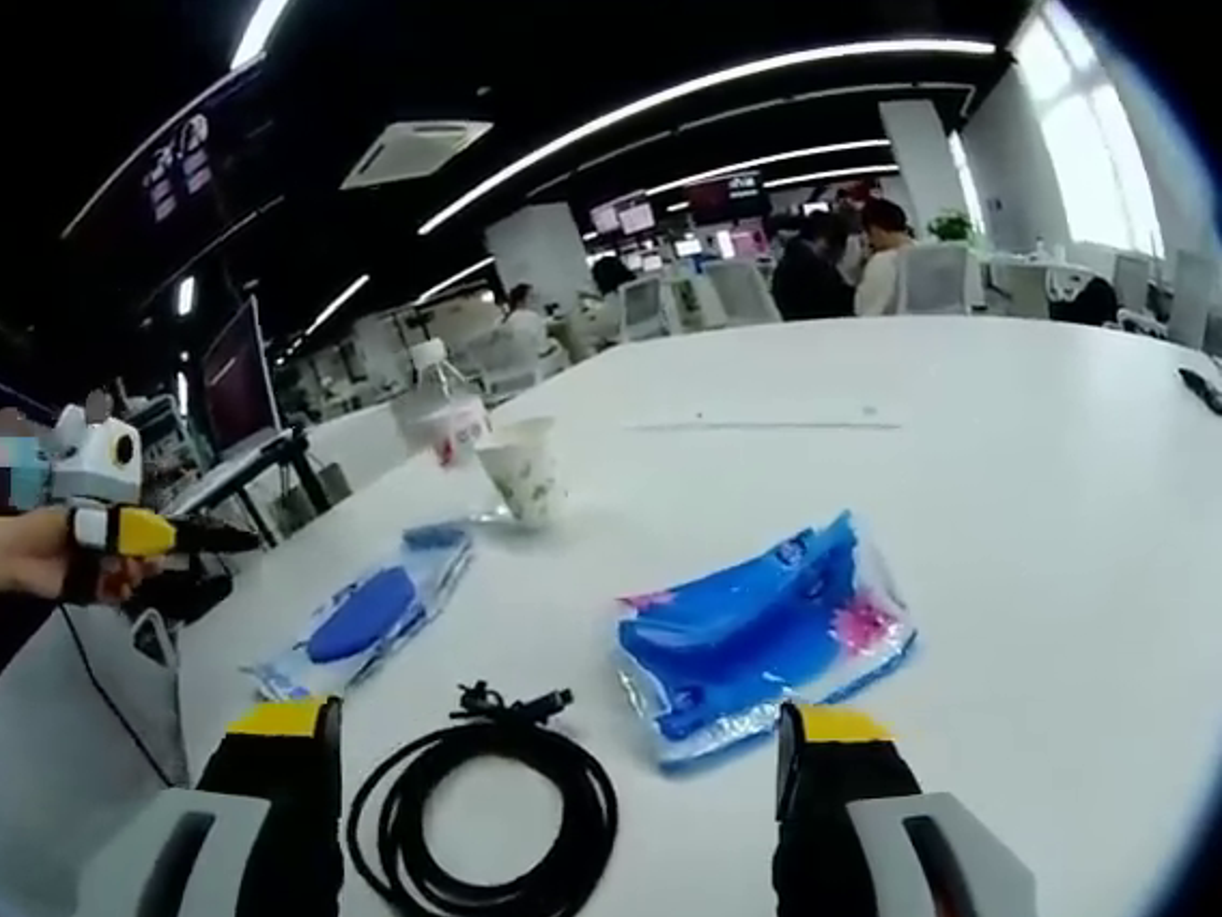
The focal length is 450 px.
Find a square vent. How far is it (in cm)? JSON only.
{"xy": [416, 147], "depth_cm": 243.2}
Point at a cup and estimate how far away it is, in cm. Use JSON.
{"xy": [517, 453], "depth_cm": 34.0}
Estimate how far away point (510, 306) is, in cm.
297.6
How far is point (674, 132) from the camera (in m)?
3.750
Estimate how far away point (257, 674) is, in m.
0.269
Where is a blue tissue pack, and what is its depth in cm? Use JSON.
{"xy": [803, 621], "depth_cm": 18.5}
